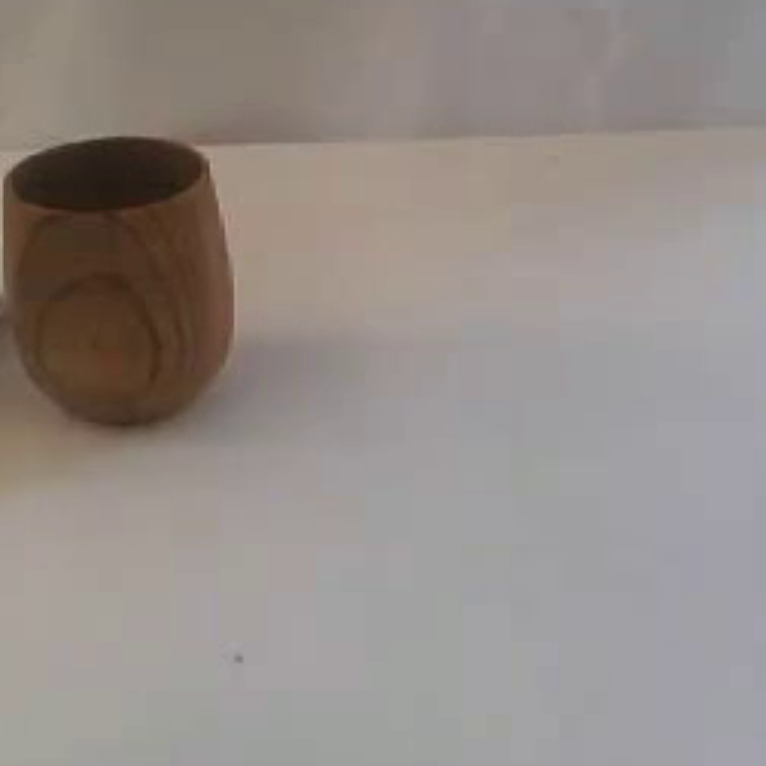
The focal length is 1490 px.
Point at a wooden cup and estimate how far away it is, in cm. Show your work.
Location: (120, 278)
Edges: (118, 138), (118, 427)
Span in the image = 427 - 138 = 289 px
Physical span ~ 9.1 cm
Distance = focal length * physical span / span in the image = 1490 * 9.1 / 289 = 46.9 cm
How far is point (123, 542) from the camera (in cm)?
42.8
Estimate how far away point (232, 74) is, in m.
0.669
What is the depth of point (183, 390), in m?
0.473
